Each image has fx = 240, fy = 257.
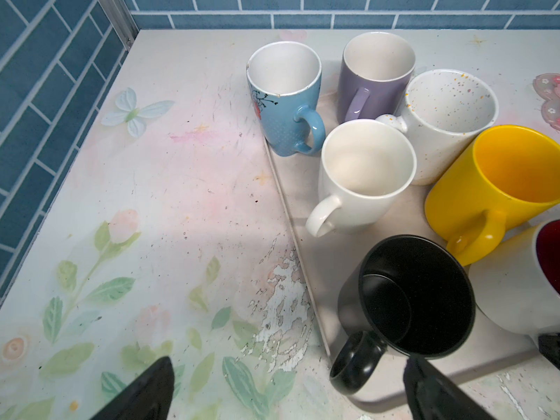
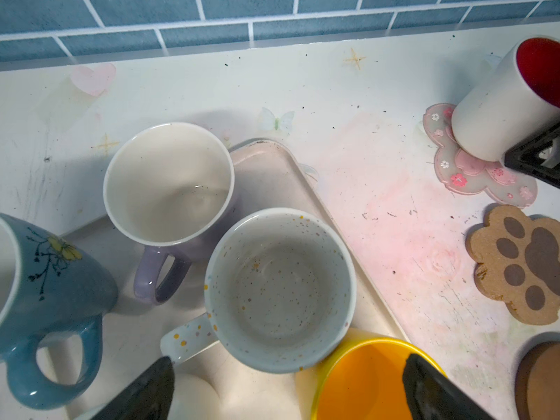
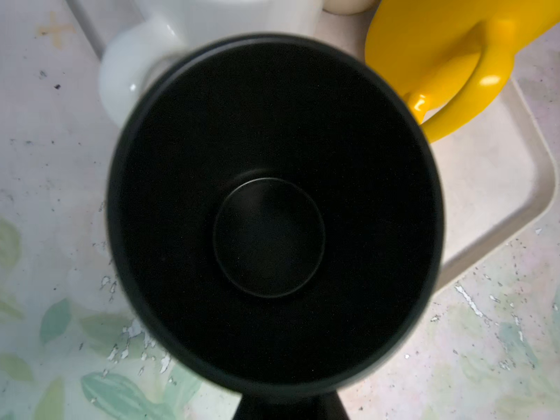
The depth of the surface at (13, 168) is 6.1 inches.
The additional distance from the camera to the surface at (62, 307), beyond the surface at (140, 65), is 2.8 inches.
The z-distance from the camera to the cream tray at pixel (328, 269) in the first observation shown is 10.7 inches.
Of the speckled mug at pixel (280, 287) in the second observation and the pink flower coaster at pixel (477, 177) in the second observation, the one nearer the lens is the speckled mug.
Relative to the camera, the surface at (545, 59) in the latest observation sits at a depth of 8.1 inches.
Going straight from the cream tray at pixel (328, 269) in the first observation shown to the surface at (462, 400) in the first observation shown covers 8.2 inches.
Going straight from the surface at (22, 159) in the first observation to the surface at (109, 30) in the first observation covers 12.4 inches.
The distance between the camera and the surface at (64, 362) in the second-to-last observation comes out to 7.9 inches.
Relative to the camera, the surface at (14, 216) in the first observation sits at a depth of 14.2 inches.
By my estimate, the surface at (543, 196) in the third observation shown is 7.5 inches from the camera.
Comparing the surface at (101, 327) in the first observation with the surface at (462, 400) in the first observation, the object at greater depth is the surface at (101, 327) in the first observation.
